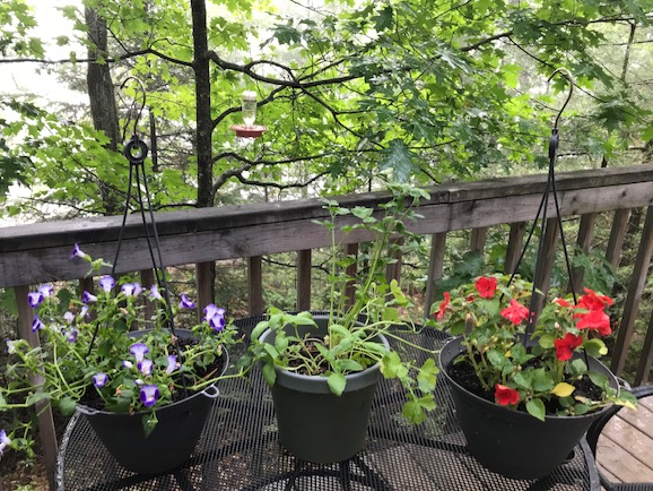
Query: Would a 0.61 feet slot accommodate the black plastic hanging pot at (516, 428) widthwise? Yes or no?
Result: no
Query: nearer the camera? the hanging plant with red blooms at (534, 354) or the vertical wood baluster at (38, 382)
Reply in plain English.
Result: The hanging plant with red blooms is closest.
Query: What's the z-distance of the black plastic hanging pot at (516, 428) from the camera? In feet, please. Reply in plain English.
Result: Maybe 3.9 feet.
